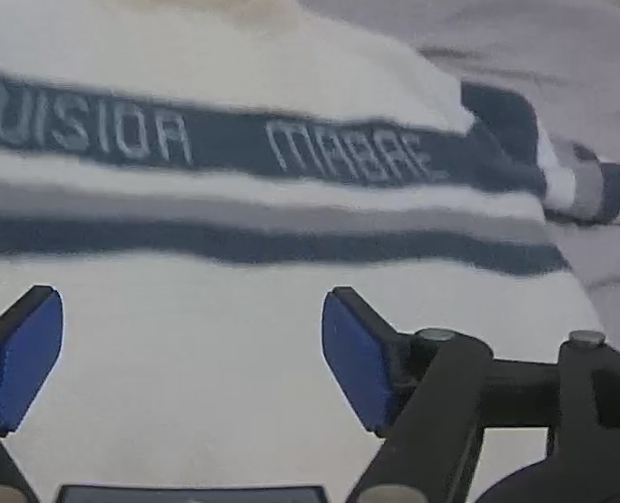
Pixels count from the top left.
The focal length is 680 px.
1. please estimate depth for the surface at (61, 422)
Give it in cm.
About 27.8cm from the camera.
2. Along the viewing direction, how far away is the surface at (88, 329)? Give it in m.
Somewhere near 0.319m.
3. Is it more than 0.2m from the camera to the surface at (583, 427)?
no
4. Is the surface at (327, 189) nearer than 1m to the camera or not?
yes
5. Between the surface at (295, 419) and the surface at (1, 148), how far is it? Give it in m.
Just about 0.240m.
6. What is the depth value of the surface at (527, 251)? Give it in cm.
About 50.1cm from the camera.
